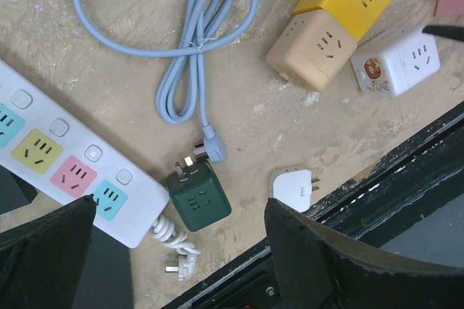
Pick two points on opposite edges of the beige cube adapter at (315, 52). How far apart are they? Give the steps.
Real size ≈ 6.6 cm
Opposite edges: (286, 29), (338, 71)
Size in pixels = √((338 - 286)² + (71 - 29)²) = 67 px
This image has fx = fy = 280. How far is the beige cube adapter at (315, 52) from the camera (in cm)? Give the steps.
Distance from the camera = focal length · real size / size in pixels = 280 · 6.6 / 67 = 27.6 cm
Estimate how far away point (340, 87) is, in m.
0.347
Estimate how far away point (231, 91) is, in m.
0.327
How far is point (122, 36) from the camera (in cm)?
29.0
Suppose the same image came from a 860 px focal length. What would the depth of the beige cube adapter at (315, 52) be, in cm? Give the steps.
Distance from the camera = focal length · real size / size in pixels = 860 · 6.6 / 67 = 84.7 cm
